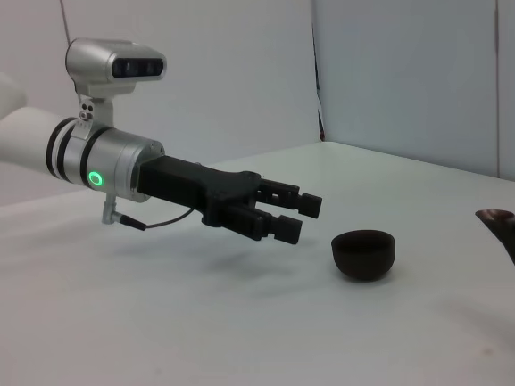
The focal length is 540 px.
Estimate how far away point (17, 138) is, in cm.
47.3
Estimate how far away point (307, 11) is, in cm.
93.7
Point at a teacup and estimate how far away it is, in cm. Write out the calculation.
Location: (364, 255)
Edge pixels: (333, 255), (394, 255)
Size in pixels = 394 − 333 = 61 px
True size ≈ 4.9 cm
Distance = focal length × true size / size in pixels = 540 × 4.9 / 61 = 43.4 cm
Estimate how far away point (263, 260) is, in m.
0.494
